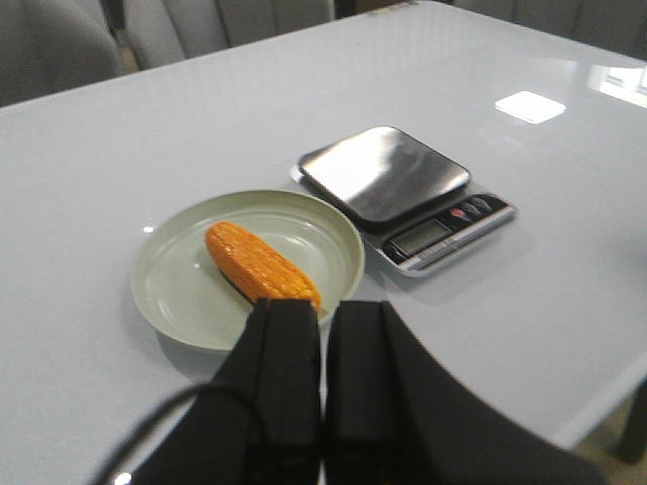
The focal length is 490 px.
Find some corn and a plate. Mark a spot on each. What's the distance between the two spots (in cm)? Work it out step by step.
Corn: pixel (253, 265), depth ≈ 39.6 cm
Plate: pixel (183, 293), depth ≈ 42.5 cm
Difference in the image plane ≈ 6.9 cm
Depth difference = 42.5 - 39.6 = 2.9 cm
Total distance = √(difference in the image plane² + depth difference²) = √(6.9² + 2.9²) = 7.5 cm
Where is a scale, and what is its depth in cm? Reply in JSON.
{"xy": [414, 204], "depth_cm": 46.2}
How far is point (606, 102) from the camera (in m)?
0.695
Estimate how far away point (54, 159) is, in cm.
64.6
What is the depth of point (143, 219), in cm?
53.2
